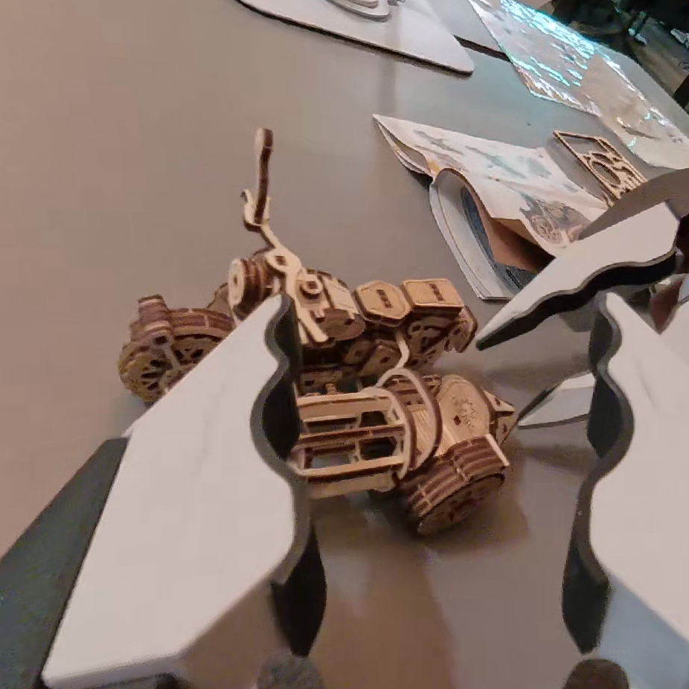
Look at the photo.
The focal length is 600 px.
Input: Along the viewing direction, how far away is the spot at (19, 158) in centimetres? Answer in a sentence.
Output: The camera is 26.8 cm from the spot at (19, 158).
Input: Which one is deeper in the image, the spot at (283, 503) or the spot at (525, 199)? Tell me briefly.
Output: the spot at (525, 199)
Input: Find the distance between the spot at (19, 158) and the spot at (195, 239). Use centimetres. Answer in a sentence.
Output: It comes to 7.1 cm.
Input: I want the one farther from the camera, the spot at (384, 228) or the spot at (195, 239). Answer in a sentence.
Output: I'd go with the spot at (384, 228).
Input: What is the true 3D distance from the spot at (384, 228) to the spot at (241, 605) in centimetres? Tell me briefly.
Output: Roughly 27.7 cm.
